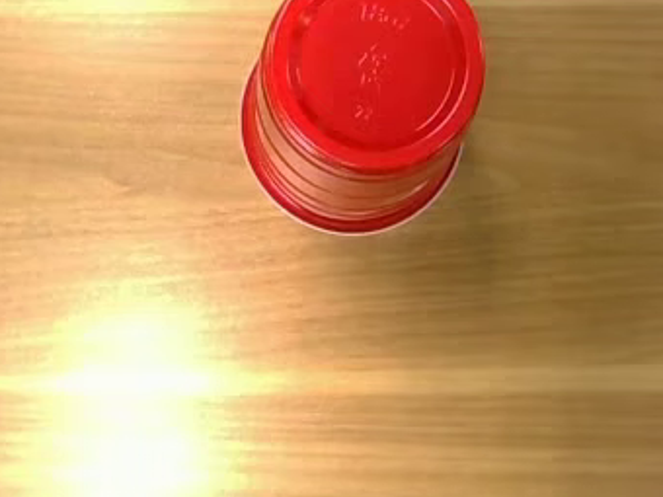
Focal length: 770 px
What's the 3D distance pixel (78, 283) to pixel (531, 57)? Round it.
approximately 22 centimeters
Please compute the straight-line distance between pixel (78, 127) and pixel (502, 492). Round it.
approximately 24 centimeters
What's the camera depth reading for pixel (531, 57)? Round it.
approximately 33 centimeters
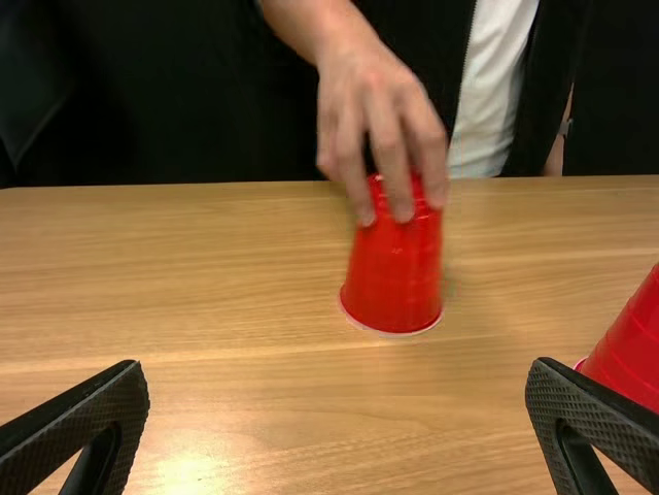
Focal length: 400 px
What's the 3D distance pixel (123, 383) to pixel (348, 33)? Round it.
approximately 33 centimeters
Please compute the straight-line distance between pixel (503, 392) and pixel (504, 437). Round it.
approximately 4 centimeters
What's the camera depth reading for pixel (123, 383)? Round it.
approximately 7 centimeters
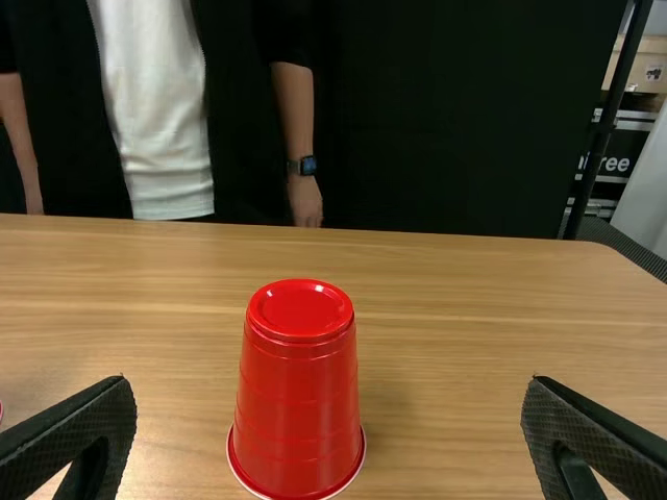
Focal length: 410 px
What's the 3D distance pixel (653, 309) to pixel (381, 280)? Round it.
approximately 32 centimeters
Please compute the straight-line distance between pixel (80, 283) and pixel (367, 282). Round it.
approximately 33 centimeters
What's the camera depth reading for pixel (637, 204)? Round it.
approximately 191 centimeters
